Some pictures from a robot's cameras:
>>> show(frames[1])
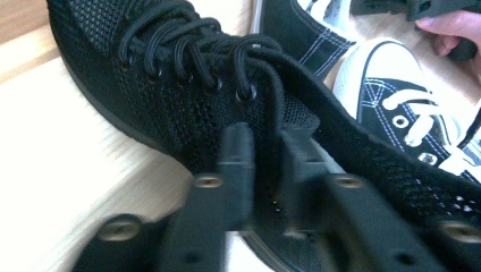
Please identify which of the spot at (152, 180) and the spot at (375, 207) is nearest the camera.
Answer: the spot at (375, 207)
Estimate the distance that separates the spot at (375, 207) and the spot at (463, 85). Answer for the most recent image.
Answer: roughly 12.4 inches
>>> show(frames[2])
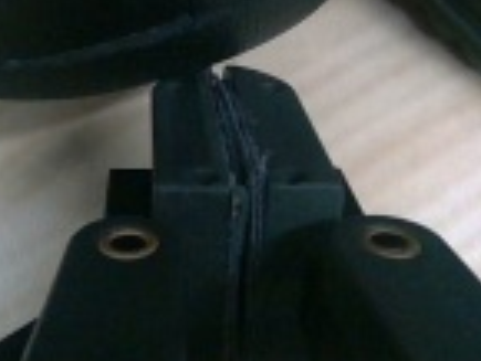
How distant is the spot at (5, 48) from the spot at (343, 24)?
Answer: roughly 2.8 inches
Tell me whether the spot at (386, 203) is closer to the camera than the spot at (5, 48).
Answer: no
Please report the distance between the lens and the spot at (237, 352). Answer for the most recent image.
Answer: roughly 3.5 inches
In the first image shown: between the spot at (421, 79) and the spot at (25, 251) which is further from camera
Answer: the spot at (421, 79)
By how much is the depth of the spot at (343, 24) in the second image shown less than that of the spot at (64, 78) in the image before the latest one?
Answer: 1.8 inches
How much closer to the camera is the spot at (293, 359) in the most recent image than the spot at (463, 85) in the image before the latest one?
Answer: 7.4 inches
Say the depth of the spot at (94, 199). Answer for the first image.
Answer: roughly 6.6 inches
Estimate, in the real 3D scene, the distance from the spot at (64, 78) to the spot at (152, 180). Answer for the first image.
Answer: roughly 4.2 inches
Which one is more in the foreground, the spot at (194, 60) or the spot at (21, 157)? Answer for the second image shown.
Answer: the spot at (194, 60)
